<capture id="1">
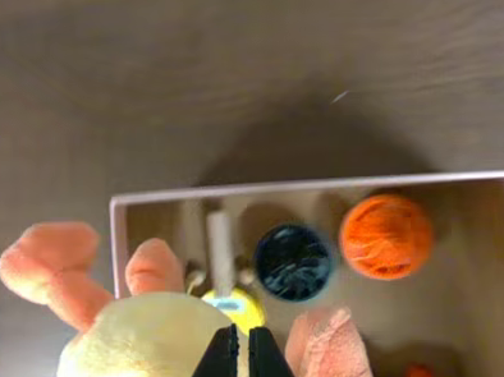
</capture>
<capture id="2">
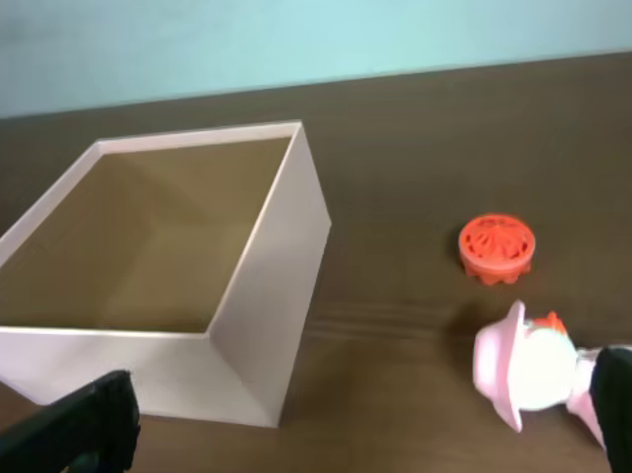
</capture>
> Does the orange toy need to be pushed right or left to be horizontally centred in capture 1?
Left
